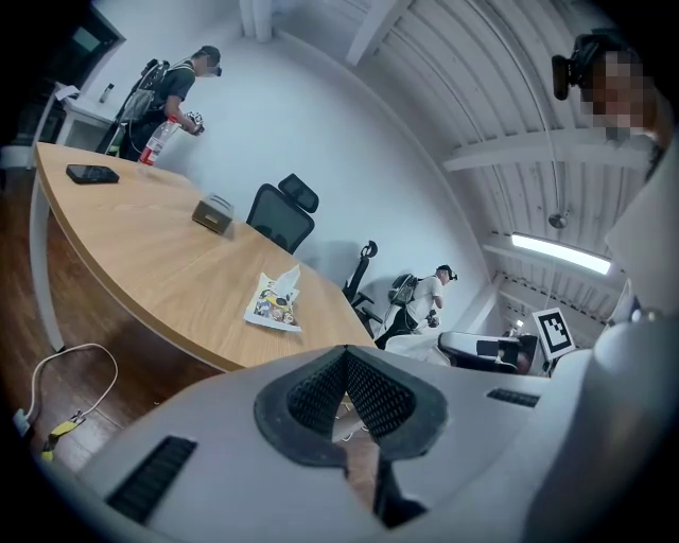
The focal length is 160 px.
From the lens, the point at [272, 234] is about 1111 mm away.
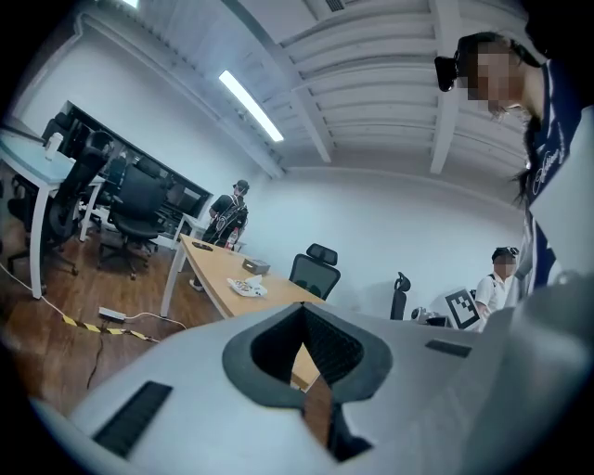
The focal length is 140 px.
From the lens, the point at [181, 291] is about 1312 mm away.
